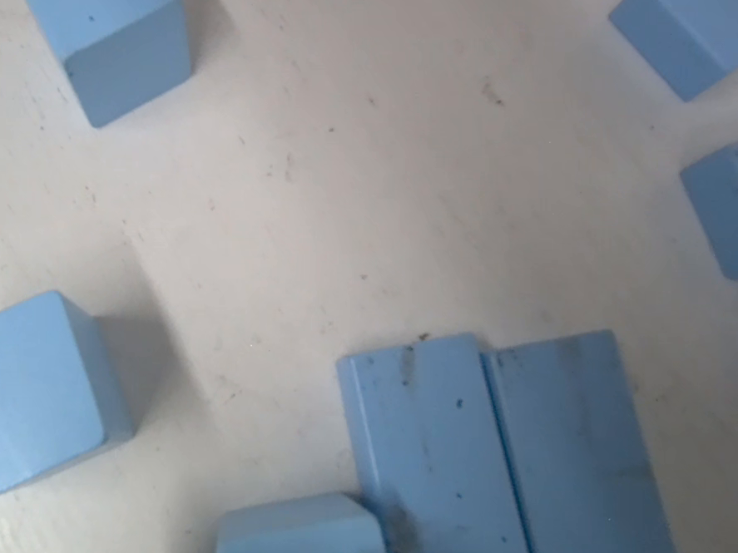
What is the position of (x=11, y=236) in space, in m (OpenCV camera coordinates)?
(-0.089, -0.010, 0.124)

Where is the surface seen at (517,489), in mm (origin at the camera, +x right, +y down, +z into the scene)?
(30, 43, 132)

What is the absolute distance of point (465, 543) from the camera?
125mm

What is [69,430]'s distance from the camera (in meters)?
0.093

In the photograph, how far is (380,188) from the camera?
151mm

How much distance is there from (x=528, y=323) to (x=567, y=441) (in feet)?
0.096

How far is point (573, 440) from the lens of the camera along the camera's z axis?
13.6cm

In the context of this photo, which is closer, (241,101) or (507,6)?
(241,101)

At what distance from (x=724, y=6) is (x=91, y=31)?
15.6 centimetres

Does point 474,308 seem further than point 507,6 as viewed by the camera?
No

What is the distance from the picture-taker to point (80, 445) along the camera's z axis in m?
0.093

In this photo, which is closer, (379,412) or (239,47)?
(379,412)

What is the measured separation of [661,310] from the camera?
163mm

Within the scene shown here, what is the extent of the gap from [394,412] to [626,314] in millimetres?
68

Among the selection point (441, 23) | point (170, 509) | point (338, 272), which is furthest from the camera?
point (441, 23)

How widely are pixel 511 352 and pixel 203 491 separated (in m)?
0.076

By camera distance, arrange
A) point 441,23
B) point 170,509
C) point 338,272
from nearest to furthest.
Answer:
point 170,509, point 338,272, point 441,23

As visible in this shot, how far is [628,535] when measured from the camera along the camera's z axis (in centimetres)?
13.4

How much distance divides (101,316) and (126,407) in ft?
0.074

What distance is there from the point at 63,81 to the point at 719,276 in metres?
0.176

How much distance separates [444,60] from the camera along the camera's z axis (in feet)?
0.538

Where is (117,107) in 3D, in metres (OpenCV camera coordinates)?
(-0.064, -0.041, 0.134)

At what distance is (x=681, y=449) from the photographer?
6.18 inches
